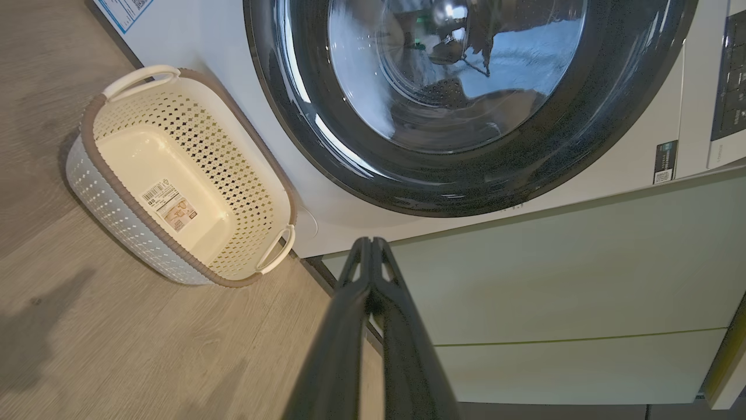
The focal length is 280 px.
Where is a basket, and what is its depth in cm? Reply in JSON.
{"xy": [177, 178], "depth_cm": 49.6}
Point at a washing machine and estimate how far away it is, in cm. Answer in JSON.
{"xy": [449, 114], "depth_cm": 40.8}
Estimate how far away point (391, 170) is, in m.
0.444
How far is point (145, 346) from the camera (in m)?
0.399
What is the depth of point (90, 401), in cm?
33.2
